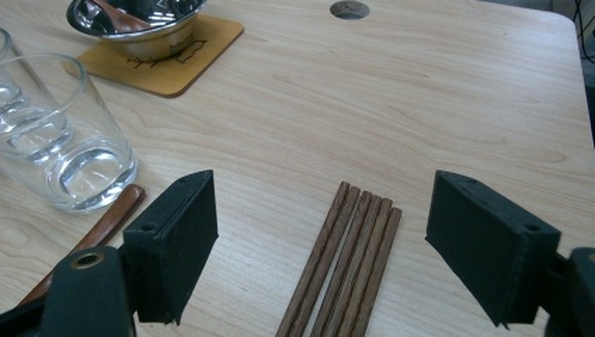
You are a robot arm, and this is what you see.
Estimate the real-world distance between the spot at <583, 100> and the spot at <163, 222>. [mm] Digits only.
362
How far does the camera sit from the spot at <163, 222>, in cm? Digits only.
6.8
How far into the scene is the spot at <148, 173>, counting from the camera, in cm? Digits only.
23.7
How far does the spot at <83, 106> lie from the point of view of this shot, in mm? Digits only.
171
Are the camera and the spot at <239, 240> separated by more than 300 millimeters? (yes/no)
no
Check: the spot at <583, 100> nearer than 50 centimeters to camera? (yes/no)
yes
